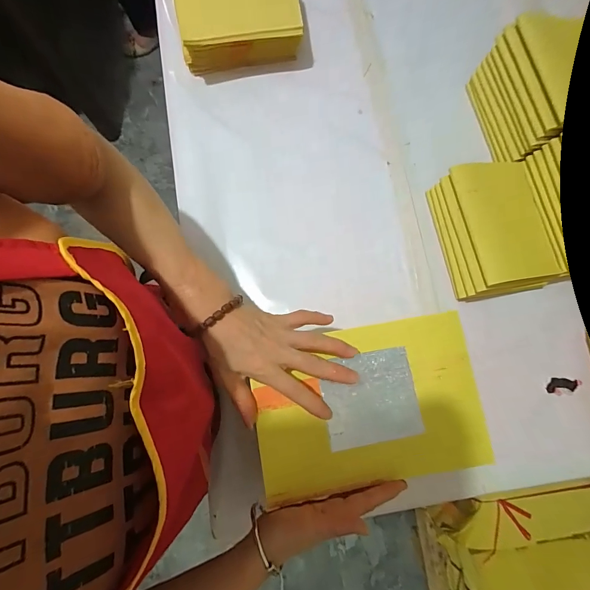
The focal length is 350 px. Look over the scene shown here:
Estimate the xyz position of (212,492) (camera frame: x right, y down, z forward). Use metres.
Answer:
(-0.099, 0.237, 0.417)

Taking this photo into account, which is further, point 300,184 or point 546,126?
point 300,184

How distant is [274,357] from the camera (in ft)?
1.069

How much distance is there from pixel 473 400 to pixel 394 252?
23.7 cm

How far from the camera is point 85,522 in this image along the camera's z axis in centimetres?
16.9

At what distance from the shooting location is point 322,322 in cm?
37.1

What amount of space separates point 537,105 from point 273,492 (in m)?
0.544

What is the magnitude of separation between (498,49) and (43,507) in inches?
25.71

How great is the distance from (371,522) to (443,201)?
120.7 centimetres

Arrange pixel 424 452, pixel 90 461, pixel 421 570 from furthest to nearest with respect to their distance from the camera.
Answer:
1. pixel 421 570
2. pixel 424 452
3. pixel 90 461

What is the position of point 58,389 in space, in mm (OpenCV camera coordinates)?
(-115, 46, 169)

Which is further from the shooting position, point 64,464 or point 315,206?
point 315,206

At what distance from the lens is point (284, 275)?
530 mm

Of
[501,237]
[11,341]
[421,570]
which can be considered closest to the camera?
[11,341]

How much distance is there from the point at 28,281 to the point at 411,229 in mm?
462

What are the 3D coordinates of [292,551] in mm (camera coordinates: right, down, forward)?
(-2, 218, 295)

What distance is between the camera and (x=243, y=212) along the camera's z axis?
55.1 centimetres

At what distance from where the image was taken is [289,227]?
541 mm

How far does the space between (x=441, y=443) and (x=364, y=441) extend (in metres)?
0.077

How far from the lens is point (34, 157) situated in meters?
0.220

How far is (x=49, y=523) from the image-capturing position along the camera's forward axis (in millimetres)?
156

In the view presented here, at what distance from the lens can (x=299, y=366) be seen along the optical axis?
326 mm
